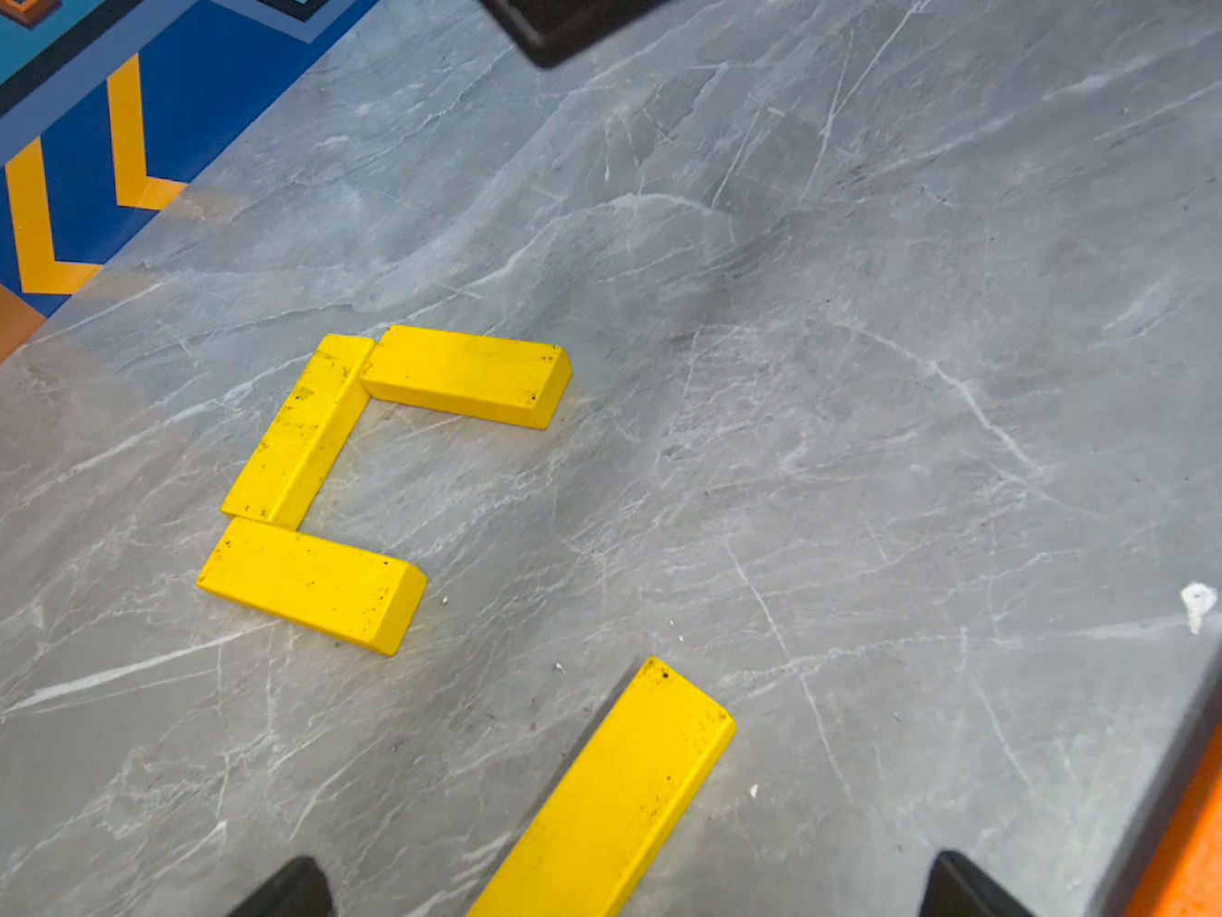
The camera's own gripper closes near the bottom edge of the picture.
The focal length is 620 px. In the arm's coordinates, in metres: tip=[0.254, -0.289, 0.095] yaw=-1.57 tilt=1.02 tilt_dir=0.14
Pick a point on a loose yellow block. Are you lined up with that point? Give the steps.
Loose yellow block: at (593, 846)
Spot straight below the gripper: (701, 900)
Gap right in the picture ≈ -0.026 m
Gap up in the picture ≈ 0.012 m
Picture right, in the arm's axes = (cos(yaw), sin(yaw)) = (cos(-1.57), sin(-1.57)) = (0.001, -1.000)
Picture up, in the arm's axes = (-sin(yaw), cos(yaw)) = (1.000, 0.001)
Move = gap right * picture right + gap up * picture up = -0.026 * (0.001, -1.000) + 0.012 * (1.000, 0.001) = (0.012, 0.026) m
Target = tip + move = (0.254, -0.289) + (0.012, 0.026) = (0.266, -0.263) m
Distance to move = sqrt(0.012^2 + 0.026^2) = 0.029 m
Lined up (within 0.02 m)? 0.029 >= 0.02, so no
